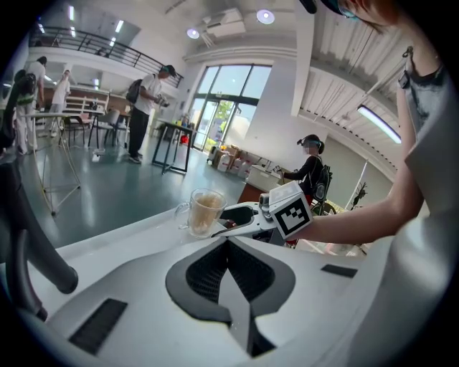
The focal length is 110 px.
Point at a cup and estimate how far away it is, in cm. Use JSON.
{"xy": [204, 212], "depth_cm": 20.8}
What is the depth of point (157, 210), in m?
0.868
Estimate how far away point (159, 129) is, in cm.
444.4
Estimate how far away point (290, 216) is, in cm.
16.0
